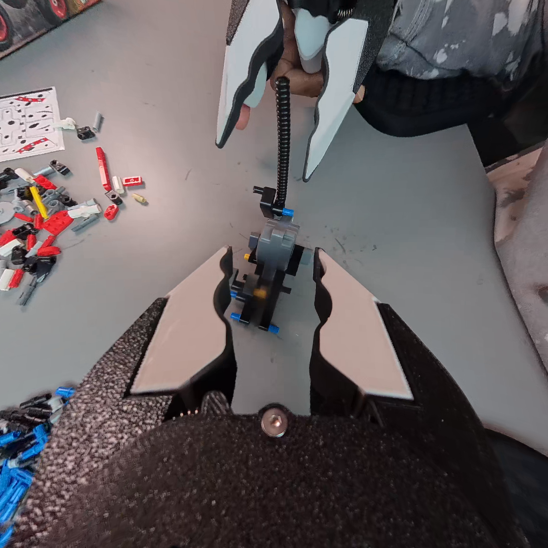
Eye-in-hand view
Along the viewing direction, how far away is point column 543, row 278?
Close to 181 mm.
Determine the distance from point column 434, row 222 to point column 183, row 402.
Estimated: 260 mm.
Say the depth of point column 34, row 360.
Roughly 168 mm.
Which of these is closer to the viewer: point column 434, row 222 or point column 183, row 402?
I'd say point column 183, row 402.
